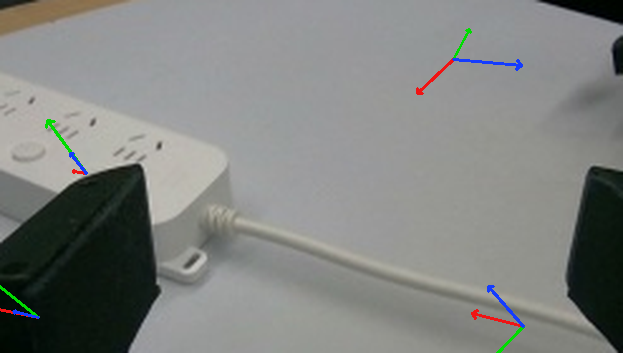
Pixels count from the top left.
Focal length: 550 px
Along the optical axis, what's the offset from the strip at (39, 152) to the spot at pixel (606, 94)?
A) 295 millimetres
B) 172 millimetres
B) 172 millimetres
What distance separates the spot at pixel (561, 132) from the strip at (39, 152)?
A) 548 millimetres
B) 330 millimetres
B) 330 millimetres
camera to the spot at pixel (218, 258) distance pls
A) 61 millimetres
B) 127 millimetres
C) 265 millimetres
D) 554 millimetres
C) 265 millimetres
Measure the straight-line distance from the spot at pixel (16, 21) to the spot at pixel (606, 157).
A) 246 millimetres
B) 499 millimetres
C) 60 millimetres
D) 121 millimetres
B) 499 millimetres
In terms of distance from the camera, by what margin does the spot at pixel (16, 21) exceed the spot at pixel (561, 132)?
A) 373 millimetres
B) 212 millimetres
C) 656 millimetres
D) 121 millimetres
D) 121 millimetres
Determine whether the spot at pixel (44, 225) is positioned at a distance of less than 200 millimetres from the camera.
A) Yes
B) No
A) Yes
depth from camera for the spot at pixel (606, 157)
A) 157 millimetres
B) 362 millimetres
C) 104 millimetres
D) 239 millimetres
B) 362 millimetres
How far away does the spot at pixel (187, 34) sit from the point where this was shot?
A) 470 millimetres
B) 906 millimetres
A) 470 millimetres
